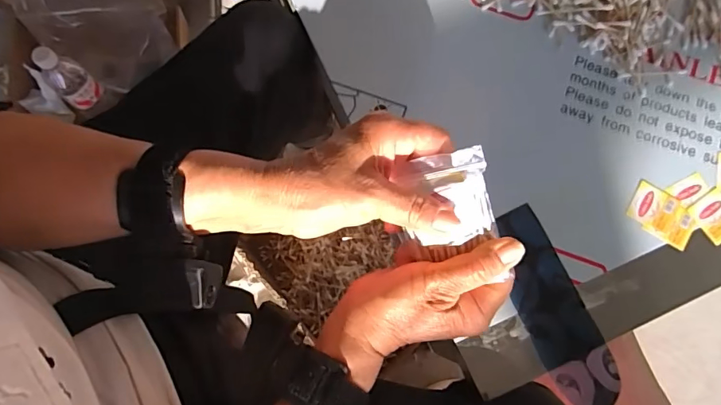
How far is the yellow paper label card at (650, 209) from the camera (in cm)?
44.8
